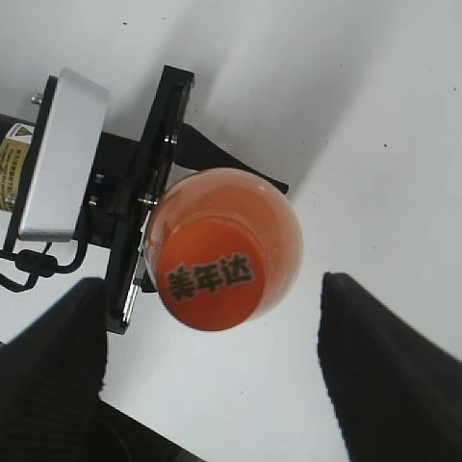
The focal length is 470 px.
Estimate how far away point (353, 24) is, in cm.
34.0
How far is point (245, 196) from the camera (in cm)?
15.6
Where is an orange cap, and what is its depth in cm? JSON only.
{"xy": [211, 274], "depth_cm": 11.4}
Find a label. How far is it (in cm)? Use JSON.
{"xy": [8, 166], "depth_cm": 25.6}
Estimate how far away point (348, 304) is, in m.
0.100
